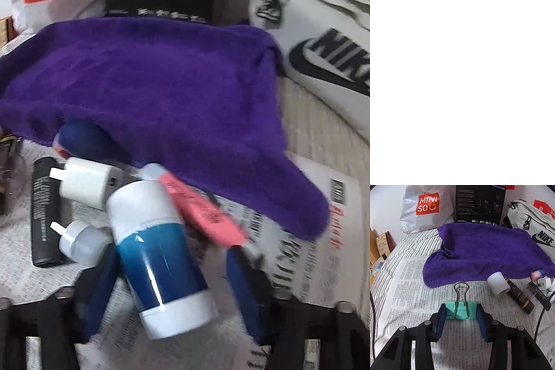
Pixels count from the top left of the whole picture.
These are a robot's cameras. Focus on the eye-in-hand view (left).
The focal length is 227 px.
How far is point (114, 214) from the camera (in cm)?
11.0
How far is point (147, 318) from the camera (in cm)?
8.8
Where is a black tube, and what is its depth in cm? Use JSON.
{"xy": [44, 210], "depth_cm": 12.7}
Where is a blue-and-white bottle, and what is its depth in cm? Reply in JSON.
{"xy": [162, 257], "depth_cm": 9.5}
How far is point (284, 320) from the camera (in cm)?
6.0
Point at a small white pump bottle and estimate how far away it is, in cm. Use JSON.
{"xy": [81, 241], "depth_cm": 10.9}
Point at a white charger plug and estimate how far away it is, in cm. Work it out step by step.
Position in the image: (88, 182)
Opposite edges: (79, 203), (91, 161)
Span in pixels = √((91 - 79)² + (203 - 161)²) = 44 px
True span ≈ 2.5 cm
Distance = focal length × true span / span in pixels = 227 × 2.5 / 44 = 12.9 cm
